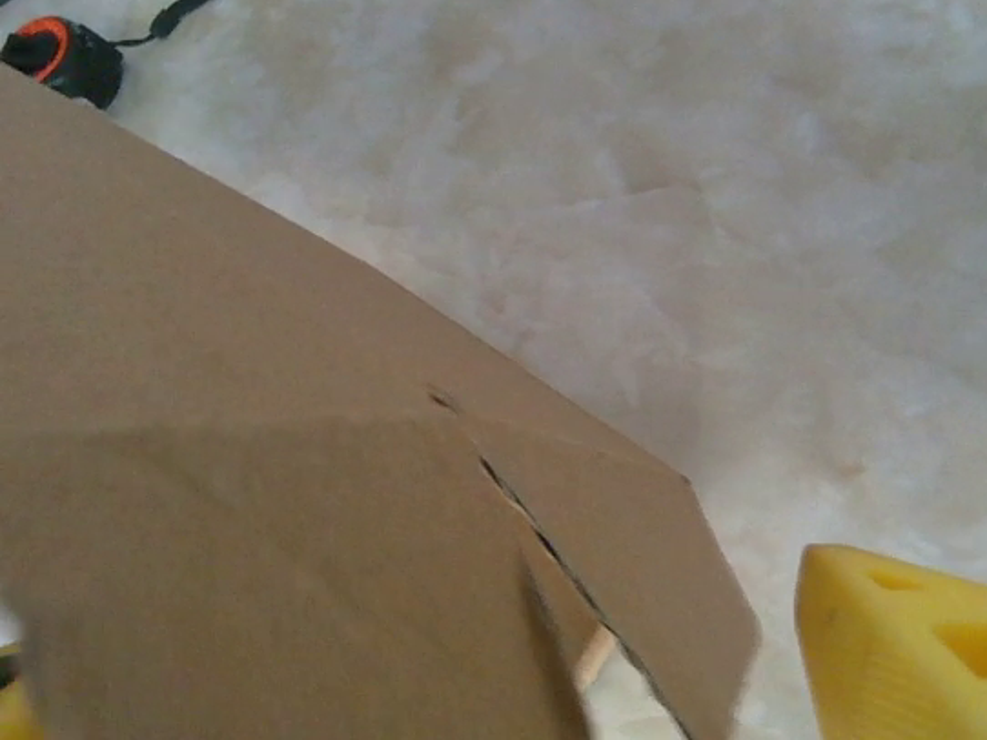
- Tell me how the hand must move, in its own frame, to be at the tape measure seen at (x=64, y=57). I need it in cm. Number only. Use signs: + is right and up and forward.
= -26.9, +3.1, +32.1
